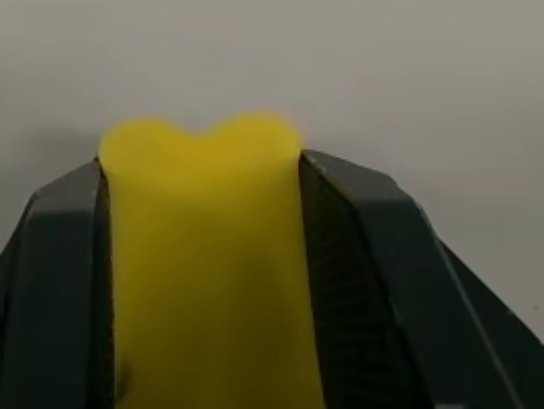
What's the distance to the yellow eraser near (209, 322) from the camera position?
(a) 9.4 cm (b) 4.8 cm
(a)
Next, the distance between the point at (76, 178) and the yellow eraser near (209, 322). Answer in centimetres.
2.3 cm
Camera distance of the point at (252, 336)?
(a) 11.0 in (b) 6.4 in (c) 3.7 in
(c)
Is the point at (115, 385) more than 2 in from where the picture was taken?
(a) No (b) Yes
(b)
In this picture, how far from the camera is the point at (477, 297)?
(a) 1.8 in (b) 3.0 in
(b)
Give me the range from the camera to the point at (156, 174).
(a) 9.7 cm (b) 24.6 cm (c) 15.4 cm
(a)
